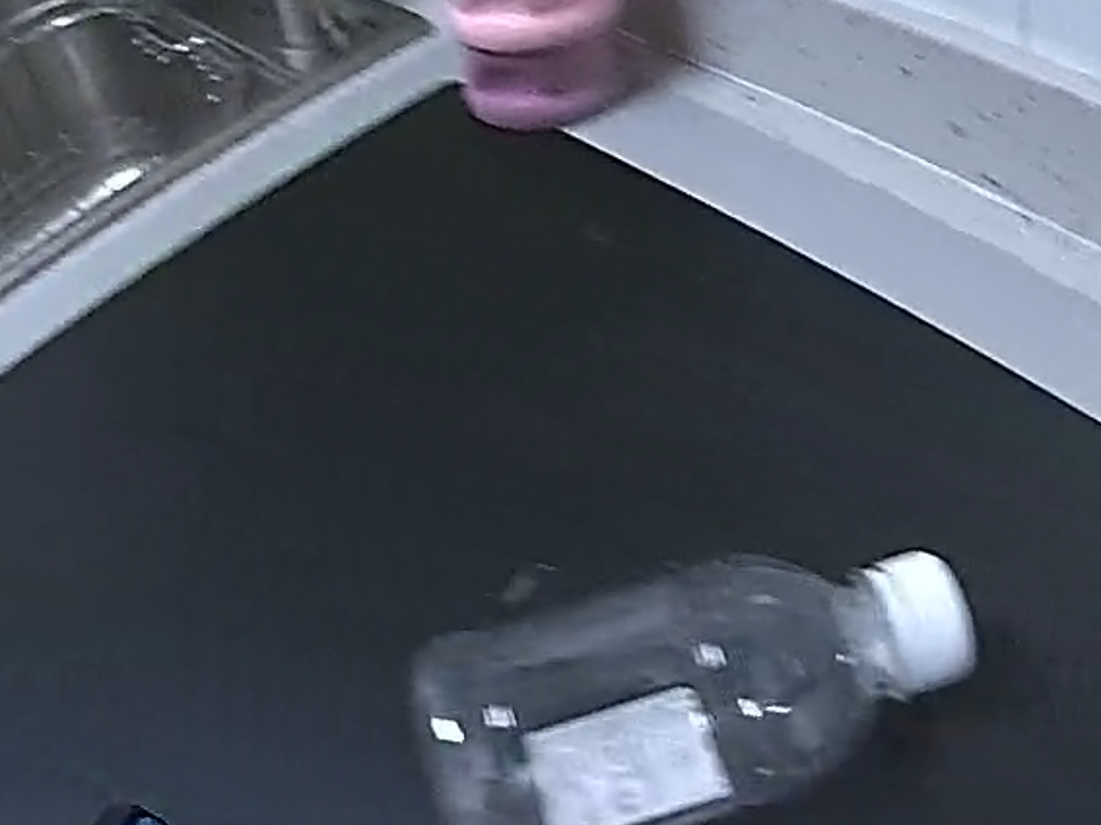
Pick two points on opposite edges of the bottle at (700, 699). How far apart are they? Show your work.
Actual size ≈ 6.0 cm
Edge pixels: (665, 574), (731, 810)
Apparent size = √((731 - 665)² + (810 - 574)²) = 245 px
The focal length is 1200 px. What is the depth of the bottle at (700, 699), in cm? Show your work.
Depth = focal length × actual size / apparent size = 1200 × 6.0 / 245 = 29.4 cm
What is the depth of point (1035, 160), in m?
0.407
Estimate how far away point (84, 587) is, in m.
0.364
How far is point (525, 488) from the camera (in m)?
0.370
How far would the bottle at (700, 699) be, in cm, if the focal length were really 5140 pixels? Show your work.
Depth = focal length × actual size / apparent size = 5140 × 6.0 / 245 = 125.9 cm
